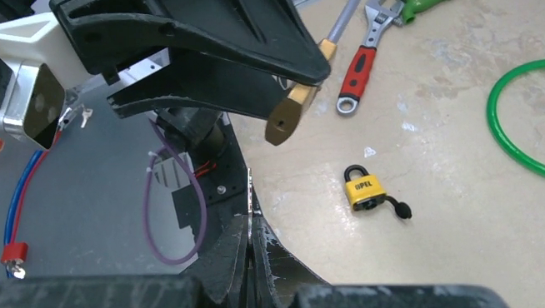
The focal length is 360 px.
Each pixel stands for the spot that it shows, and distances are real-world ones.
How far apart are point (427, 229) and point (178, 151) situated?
350 millimetres

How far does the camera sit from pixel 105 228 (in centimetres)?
57.6

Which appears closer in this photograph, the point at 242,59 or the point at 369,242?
the point at 242,59

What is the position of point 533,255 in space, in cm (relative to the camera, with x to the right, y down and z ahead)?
(30.9, 12.0, 43.6)

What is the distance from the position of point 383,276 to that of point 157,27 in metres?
0.41

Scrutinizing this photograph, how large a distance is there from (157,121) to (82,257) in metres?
0.27

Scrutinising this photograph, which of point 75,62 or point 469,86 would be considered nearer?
point 75,62

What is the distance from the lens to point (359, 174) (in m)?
0.53

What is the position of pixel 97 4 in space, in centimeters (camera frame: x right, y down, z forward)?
(-7.6, -6.4, 15.3)

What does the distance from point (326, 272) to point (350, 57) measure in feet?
1.18

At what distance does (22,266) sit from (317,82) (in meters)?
0.63

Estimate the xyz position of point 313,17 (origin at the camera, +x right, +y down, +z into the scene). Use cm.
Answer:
(7.7, -25.6, 69.2)

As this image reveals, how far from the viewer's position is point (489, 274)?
0.44m

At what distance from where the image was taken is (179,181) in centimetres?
58.4

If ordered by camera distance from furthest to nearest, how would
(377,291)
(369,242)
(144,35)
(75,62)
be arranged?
(369,242), (75,62), (144,35), (377,291)

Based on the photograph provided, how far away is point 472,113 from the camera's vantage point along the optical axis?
1.752ft

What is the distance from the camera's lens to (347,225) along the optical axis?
501 mm

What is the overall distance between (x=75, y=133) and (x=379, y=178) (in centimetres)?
56.6

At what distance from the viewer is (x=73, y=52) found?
19.3cm

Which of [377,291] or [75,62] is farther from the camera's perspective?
[75,62]

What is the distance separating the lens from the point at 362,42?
637mm

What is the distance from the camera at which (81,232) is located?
58.3cm

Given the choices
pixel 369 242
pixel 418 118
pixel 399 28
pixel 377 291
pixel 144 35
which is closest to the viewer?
pixel 377 291
